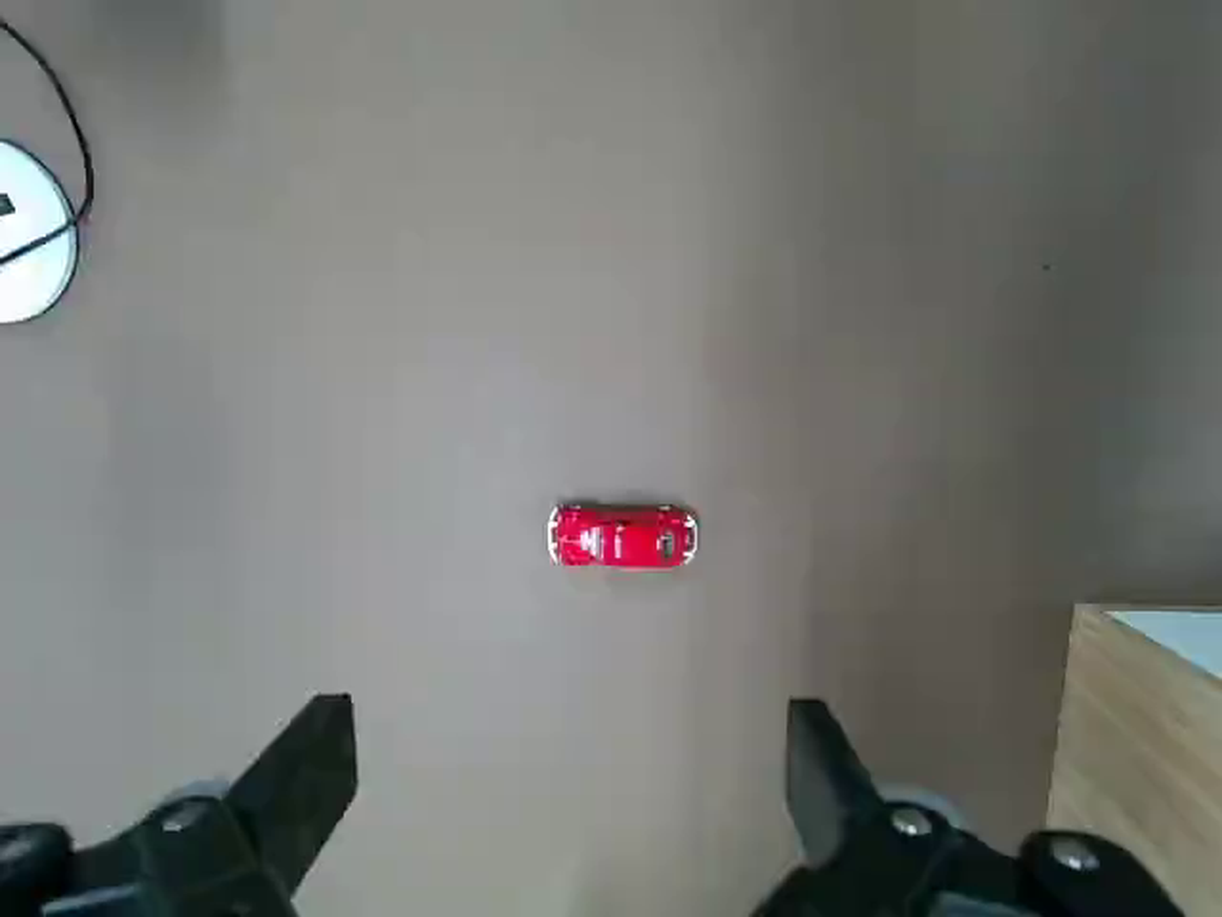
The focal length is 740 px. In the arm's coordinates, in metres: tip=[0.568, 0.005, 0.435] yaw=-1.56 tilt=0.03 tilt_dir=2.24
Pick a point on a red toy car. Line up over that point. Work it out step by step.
Red toy car: at (587, 535)
Spot straight below the gripper: (627, 452)
Offset right in the image ≈ -0.031 m
Offset up in the image ≈ -0.062 m
Image right, in the arm's axes = (cos(yaw), sin(yaw)) = (cos(-1.56), sin(-1.56)) = (0.011, -1.000)
Image up, in the arm's axes = (-sin(yaw), cos(yaw)) = (1.000, 0.011)
Move = offset right × image right + offset up × image up = -0.031 × (0.011, -1.000) + (-0.062) × (1.000, 0.011) = (-0.062, 0.030) m
Goal = tip + move = (0.568, 0.005) + (-0.062, 0.030) = (0.506, 0.035) m
Distance to move = √((-0.062)² + 0.030²) = 0.069 m
Lined up to begin with (within 0.02 m)? 0.069 ≥ 0.02, so no
